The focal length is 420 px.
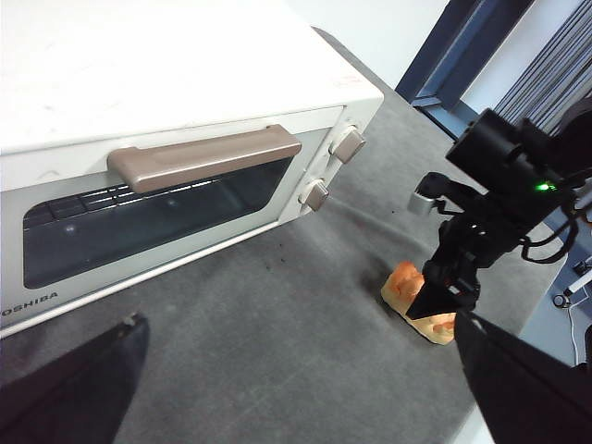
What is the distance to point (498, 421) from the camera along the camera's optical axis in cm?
9.8

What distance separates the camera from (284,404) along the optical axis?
14.92 inches

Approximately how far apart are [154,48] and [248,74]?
0.068 m

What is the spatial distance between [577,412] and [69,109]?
23.8 centimetres

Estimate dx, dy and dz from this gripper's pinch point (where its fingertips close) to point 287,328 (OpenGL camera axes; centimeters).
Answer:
(-1.7, -8.0, -31.1)

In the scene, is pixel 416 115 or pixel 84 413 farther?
pixel 416 115

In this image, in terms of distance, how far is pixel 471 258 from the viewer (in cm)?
43.0

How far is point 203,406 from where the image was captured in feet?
1.140

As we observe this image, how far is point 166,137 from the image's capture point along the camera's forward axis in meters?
0.247

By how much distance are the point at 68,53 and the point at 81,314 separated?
214mm

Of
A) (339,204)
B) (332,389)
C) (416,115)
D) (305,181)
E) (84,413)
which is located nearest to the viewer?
(84,413)

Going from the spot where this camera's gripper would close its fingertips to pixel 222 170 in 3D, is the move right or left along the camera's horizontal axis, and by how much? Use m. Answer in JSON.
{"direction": "left", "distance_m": 0.052}

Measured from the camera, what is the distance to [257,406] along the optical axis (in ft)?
1.203

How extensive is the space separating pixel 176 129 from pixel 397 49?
139.8 centimetres

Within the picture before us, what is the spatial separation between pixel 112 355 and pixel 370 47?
55.81 inches

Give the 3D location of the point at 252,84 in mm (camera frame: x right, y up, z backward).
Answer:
(-37, 103, -312)

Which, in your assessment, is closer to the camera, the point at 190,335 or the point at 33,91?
the point at 33,91

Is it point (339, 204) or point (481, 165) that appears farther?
point (339, 204)

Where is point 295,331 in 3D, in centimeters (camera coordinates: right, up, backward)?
(-0.8, -11.3, -43.6)

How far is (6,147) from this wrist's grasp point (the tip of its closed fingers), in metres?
0.162

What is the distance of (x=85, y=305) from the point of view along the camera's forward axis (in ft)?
1.190

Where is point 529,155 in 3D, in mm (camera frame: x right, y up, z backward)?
(198, 58, -368)

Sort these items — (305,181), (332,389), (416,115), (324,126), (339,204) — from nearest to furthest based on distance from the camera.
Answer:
(324,126) < (332,389) < (305,181) < (339,204) < (416,115)

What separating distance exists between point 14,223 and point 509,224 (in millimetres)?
389

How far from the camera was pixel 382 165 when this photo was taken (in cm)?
75.2

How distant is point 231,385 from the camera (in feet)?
1.213

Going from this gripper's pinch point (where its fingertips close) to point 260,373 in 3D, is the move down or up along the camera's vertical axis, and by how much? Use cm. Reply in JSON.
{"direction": "down", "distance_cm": 11.0}
